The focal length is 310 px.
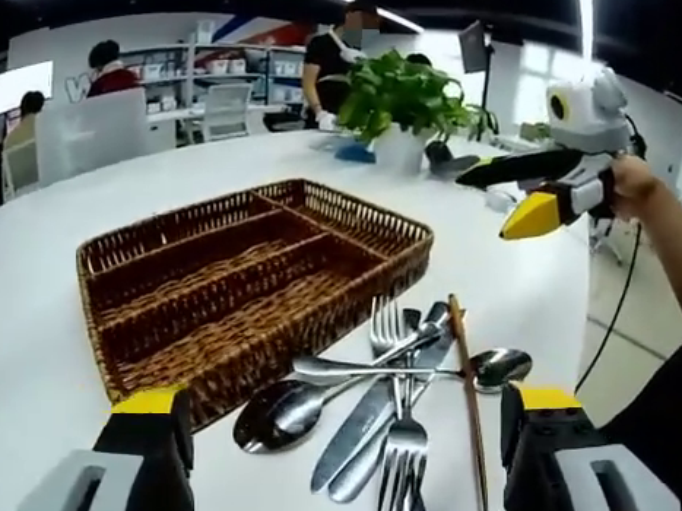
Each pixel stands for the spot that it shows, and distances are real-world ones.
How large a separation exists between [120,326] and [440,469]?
0.250 meters

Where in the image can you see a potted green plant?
(402, 97)

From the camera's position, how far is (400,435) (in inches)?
6.59

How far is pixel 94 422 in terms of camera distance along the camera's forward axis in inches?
5.78

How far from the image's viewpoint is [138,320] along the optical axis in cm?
19.8

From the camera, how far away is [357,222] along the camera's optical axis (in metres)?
0.431

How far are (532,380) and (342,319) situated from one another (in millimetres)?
185

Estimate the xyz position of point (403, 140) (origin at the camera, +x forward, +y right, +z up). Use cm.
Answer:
(73.5, 16.0, 29.0)

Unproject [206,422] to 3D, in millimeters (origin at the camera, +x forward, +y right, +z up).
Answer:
(174, -91, -114)

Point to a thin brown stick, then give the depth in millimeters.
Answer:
[470,403], 203 millimeters

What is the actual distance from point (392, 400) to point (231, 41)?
541.7cm

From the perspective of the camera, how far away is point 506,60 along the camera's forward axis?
3.700m

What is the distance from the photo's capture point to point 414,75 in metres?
0.631

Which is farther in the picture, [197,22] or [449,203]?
[197,22]

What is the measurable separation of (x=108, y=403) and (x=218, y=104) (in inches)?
105.96

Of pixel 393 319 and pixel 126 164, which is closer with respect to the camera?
pixel 393 319

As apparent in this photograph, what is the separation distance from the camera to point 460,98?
692mm

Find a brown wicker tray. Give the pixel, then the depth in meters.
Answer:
(175, 282), 0.297 meters

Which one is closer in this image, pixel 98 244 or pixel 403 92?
pixel 98 244

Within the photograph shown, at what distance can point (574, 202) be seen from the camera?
0.550 ft
